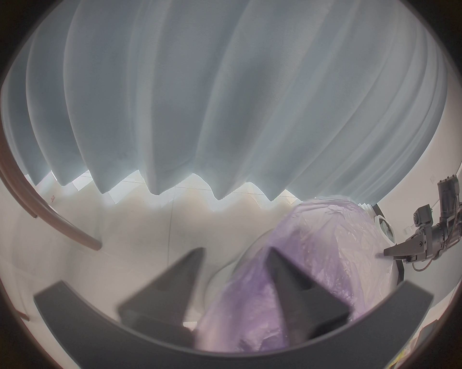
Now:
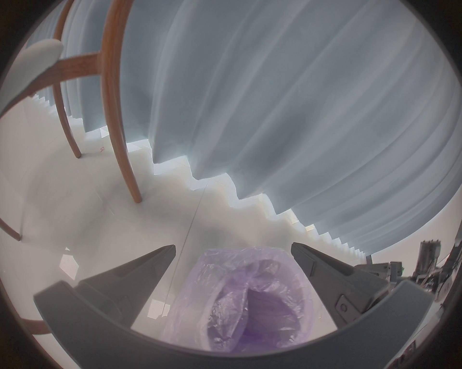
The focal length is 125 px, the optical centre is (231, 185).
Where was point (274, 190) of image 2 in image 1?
[259, 174]
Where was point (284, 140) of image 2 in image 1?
[246, 100]
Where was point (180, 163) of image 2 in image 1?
[134, 181]
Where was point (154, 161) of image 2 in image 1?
[102, 191]
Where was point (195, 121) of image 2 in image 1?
[128, 123]
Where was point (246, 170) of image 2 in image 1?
[213, 161]
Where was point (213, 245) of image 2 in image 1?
[205, 269]
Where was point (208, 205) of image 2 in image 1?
[183, 220]
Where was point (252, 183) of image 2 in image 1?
[226, 175]
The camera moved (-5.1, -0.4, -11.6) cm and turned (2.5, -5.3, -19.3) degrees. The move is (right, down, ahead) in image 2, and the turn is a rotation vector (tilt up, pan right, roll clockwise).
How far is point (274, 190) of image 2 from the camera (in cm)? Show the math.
Match in image 1: (259, 174)
Lens distortion: small
Corrected for the turn = (259, 174) rotated by (-2.5, 5.3, 19.3) degrees = (272, 191)
Disparity in x = 272 - 274 = -2 px, too small to triangulate
Depth: about 56.2 cm
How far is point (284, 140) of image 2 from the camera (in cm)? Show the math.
Match in image 1: (246, 100)
Lens distortion: too large to triangulate
Depth: about 32.3 cm
